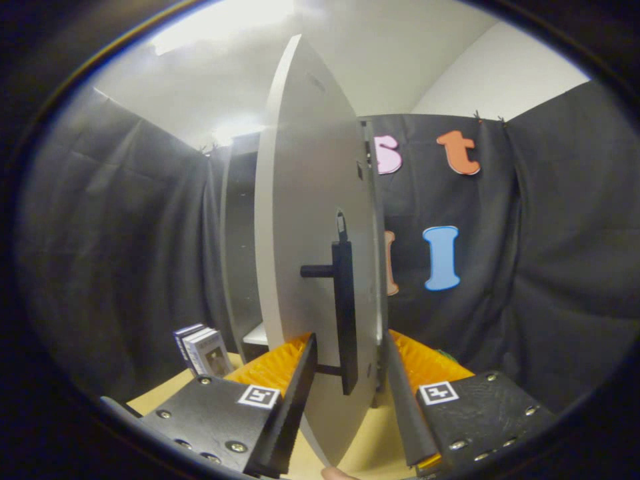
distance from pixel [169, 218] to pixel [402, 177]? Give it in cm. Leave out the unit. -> 120.1
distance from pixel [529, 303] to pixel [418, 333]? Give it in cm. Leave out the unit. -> 58.5
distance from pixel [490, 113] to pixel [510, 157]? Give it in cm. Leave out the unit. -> 48.4
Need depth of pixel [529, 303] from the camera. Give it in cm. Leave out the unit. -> 59.7
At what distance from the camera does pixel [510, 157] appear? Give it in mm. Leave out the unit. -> 707
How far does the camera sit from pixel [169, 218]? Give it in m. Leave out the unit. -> 0.956
